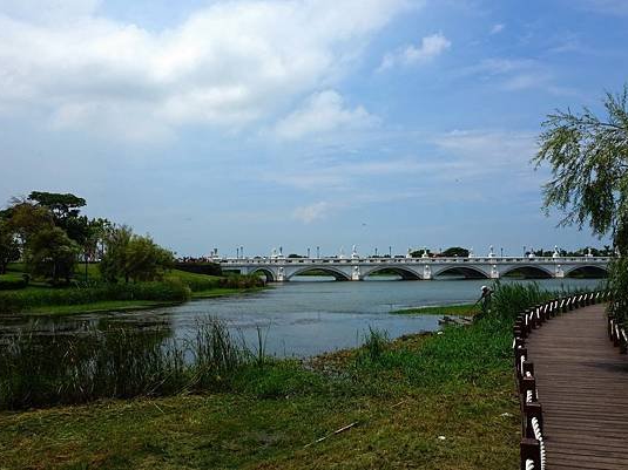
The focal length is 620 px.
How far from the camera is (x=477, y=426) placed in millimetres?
9553

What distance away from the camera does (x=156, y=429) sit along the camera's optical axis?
1035 centimetres

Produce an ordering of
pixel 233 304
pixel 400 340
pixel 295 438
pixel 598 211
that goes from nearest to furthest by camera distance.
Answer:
pixel 295 438 < pixel 598 211 < pixel 400 340 < pixel 233 304

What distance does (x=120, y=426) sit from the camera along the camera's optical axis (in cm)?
1078

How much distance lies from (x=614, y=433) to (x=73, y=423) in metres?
8.70

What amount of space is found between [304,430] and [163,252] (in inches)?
2149

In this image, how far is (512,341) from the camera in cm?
1741

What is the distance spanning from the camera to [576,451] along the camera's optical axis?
7.38 metres

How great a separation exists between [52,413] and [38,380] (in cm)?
140

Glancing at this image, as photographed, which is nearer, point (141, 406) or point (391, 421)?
point (391, 421)

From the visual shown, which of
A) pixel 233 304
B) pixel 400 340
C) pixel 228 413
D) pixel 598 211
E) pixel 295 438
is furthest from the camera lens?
pixel 233 304

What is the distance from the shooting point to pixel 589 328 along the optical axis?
65.8 feet

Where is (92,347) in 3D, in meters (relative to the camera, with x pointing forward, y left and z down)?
(15.59, 5.55, 2.82)

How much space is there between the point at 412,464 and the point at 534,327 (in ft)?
44.4

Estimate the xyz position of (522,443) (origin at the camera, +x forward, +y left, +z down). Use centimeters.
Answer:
(631, -210, 210)

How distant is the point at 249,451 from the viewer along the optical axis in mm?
9148

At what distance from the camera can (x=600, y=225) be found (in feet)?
46.4

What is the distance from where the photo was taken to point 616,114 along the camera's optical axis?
13243 mm

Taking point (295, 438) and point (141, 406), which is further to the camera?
point (141, 406)

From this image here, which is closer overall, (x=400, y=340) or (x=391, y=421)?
(x=391, y=421)

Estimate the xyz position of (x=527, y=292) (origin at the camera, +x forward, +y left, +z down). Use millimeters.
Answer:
(26468, -9018, 2430)

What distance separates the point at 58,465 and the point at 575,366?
10089mm

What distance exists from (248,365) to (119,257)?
45516mm
